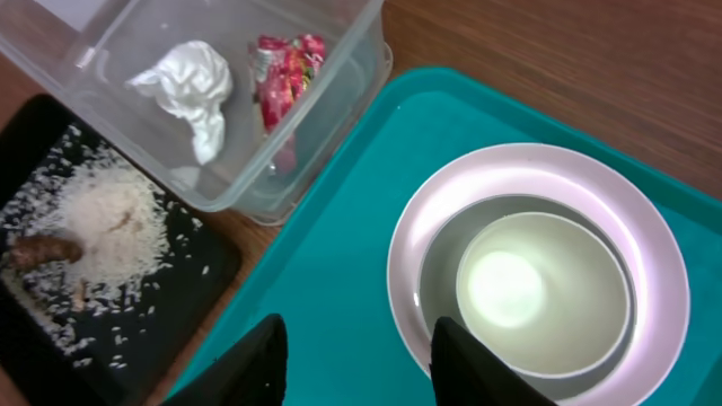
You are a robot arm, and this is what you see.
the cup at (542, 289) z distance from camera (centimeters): 25
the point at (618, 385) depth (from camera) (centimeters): 23
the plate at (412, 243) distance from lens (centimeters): 27
